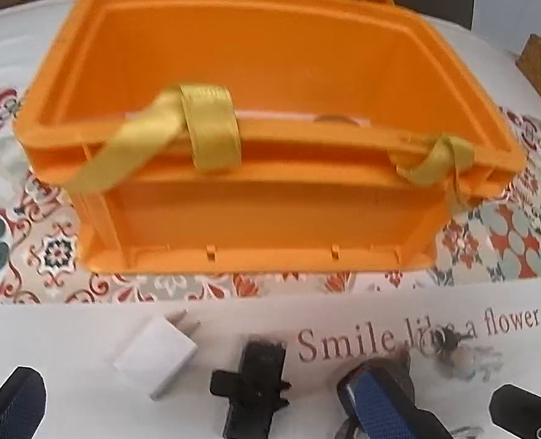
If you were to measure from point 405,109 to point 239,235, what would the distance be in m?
0.199

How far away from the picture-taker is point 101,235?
0.237 metres

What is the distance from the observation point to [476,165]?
198 mm

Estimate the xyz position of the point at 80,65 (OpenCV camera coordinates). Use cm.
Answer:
(-11.3, -10.1, 20.2)

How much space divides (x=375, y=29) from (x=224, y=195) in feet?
0.714

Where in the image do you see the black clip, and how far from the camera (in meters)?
(252, 391), 0.211 meters

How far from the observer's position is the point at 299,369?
253 mm

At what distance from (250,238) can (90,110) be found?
14.3cm

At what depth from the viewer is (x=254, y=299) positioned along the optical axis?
277 mm

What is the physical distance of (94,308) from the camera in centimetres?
24.9

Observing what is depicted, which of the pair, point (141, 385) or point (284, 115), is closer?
point (141, 385)

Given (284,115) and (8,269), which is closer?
(8,269)

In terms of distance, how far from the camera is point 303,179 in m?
0.194

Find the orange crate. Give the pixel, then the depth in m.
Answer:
(254, 135), 0.163 m

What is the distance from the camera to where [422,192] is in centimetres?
23.5

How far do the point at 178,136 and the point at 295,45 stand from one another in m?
0.206

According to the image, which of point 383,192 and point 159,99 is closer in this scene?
point 159,99

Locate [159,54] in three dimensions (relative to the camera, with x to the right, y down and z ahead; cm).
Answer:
(-9.0, -14.7, 29.9)

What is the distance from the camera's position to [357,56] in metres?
0.327
